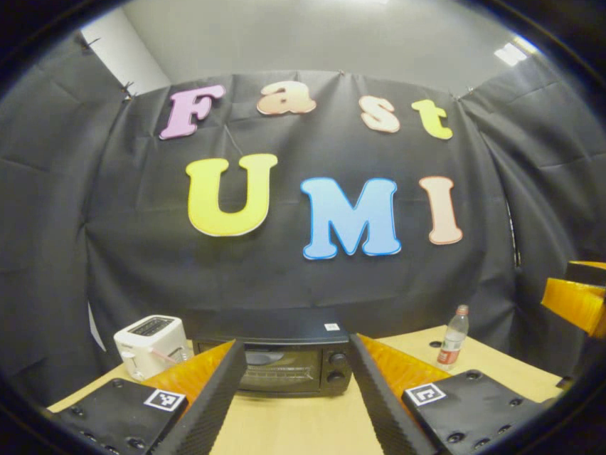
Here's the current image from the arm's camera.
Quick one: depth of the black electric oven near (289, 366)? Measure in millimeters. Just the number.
413

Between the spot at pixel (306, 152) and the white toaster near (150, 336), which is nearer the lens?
white toaster near (150, 336)

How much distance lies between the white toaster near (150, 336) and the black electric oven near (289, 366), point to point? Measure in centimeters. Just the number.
36

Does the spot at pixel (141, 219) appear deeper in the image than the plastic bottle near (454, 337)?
yep

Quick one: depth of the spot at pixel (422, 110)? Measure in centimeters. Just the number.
93

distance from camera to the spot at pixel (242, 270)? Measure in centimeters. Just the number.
75

